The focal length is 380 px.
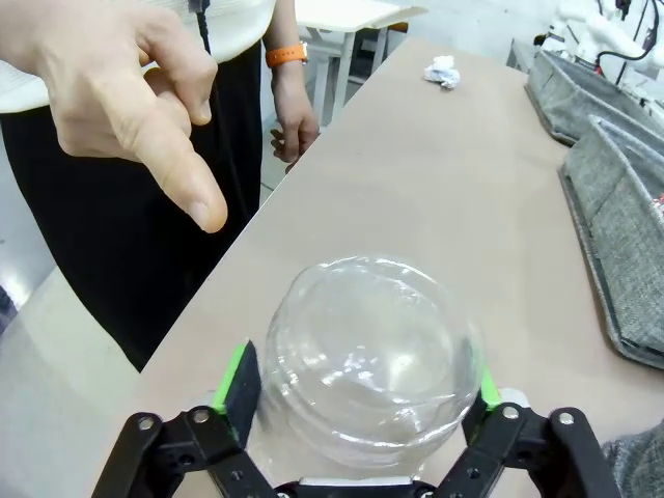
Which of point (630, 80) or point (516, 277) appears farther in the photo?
point (630, 80)

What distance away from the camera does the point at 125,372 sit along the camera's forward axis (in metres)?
1.030

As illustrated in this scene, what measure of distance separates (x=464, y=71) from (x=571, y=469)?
707mm

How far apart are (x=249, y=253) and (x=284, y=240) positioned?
28 millimetres

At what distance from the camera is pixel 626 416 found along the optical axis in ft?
0.610

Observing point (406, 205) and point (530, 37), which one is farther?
point (530, 37)

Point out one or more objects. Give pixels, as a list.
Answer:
- cup (368,341)

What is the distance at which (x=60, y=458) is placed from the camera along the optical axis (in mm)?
788

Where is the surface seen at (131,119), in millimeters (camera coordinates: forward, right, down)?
(127, -82, -54)

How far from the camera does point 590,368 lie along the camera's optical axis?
0.212 meters

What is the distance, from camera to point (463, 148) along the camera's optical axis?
0.393m

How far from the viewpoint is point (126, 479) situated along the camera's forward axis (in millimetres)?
69

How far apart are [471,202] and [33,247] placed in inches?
68.57

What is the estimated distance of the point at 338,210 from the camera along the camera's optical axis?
290 millimetres

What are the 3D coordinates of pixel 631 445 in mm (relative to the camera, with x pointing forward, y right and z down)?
(149, 172, 111)

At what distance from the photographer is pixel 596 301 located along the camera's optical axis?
25.8cm

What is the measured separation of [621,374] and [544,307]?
0.275 feet
